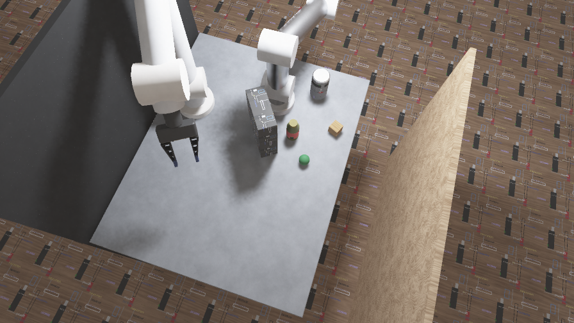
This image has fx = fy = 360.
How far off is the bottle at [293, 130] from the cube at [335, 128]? 0.17 m.
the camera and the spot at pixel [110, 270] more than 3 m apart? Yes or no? No.
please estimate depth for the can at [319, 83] 1.31 m.
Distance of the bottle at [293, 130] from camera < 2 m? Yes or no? Yes.
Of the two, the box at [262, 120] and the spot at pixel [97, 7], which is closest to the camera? The spot at pixel [97, 7].
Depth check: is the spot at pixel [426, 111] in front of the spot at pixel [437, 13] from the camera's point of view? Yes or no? Yes.
